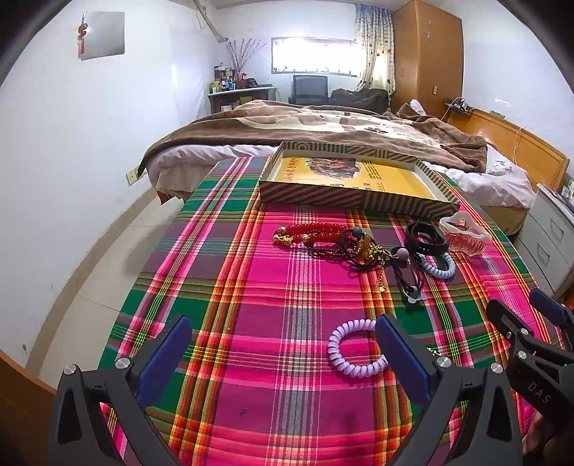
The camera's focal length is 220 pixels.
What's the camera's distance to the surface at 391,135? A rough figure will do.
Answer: That's 0.97m.
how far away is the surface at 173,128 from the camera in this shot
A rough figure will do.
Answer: I'd say 1.55m.
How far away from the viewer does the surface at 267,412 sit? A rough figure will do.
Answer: About 0.12m from the camera.
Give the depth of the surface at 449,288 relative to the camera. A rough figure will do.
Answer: Its depth is about 0.19m.
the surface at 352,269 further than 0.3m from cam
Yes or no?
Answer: no
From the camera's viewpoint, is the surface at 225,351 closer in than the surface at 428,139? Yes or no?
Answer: yes
